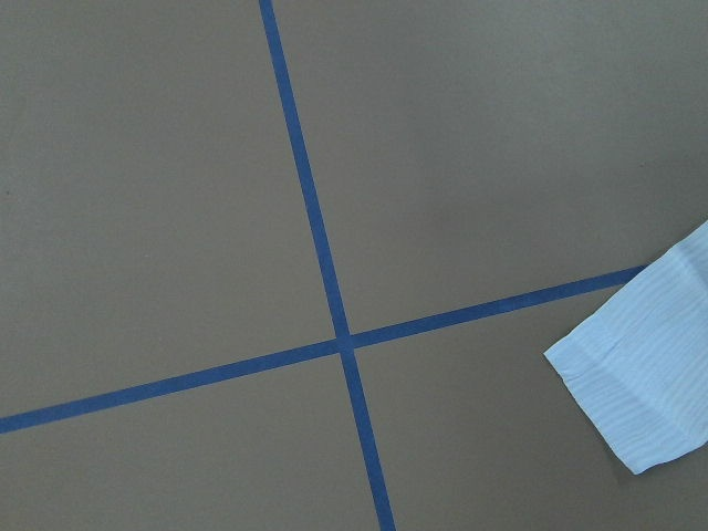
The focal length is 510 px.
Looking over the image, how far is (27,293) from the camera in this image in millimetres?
355

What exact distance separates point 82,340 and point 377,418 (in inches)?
8.24

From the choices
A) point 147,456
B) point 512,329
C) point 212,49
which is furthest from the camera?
point 212,49

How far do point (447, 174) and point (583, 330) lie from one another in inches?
5.95

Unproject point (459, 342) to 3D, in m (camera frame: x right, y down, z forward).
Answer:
(0.075, 0.053, 0.367)

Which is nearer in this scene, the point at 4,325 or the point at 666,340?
the point at 4,325

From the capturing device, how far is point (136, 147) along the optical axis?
37.9 centimetres

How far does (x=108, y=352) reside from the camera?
1.152 feet

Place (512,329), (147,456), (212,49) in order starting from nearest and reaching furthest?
(147,456) < (512,329) < (212,49)

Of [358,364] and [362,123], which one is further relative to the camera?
[362,123]

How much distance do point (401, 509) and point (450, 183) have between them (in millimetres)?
234

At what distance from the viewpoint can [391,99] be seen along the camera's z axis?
398mm

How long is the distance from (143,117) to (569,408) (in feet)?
1.230

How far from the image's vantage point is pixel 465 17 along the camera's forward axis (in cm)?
41.6

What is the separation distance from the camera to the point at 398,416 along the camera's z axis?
0.355 meters

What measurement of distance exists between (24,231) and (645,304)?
45.0 centimetres

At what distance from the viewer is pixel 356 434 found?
0.351 metres

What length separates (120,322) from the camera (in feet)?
1.166

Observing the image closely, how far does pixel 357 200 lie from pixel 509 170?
0.119m

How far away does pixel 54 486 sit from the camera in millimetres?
334

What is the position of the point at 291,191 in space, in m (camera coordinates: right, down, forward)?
(-0.047, -0.057, 0.380)

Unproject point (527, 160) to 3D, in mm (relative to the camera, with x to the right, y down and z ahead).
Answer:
(133, -83, 396)
